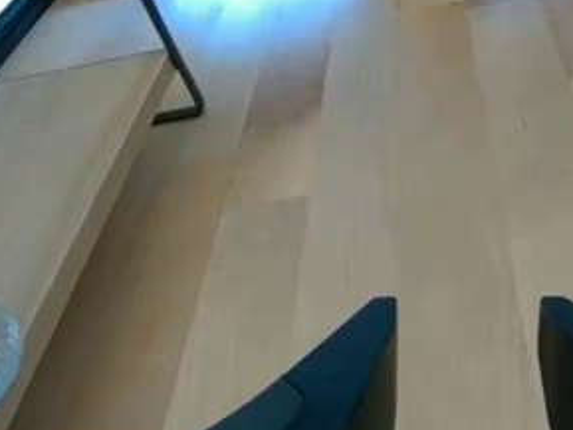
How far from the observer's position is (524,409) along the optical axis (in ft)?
0.671

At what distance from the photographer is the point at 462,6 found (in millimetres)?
400

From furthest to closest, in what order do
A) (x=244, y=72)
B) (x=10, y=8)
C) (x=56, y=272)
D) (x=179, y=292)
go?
1. (x=10, y=8)
2. (x=244, y=72)
3. (x=179, y=292)
4. (x=56, y=272)

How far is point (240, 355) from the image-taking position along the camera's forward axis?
0.264 meters

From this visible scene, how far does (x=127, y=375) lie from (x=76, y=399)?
0.022 m

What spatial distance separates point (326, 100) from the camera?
374 millimetres

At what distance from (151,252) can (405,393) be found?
0.153 meters

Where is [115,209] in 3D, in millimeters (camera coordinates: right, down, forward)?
(-88, -3, 363)

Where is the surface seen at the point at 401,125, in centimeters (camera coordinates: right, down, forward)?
(6.1, -4.7, 33.3)

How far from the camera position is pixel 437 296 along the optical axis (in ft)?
0.821

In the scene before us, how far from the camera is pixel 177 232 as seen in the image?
332 mm

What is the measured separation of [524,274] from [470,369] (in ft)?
0.153

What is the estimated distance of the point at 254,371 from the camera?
0.840 ft

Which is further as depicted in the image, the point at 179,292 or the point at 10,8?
the point at 10,8

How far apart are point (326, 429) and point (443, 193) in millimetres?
238

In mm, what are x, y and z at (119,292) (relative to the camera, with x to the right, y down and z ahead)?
(-74, 36, 315)

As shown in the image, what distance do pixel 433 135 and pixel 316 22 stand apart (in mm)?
163

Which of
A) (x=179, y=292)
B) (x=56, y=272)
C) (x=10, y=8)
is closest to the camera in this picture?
(x=56, y=272)

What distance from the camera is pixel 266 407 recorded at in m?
0.068

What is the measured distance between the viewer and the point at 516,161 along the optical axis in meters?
0.287

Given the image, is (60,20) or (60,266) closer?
(60,266)

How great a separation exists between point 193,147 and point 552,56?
20.8 centimetres

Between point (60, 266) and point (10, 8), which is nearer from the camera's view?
point (60, 266)
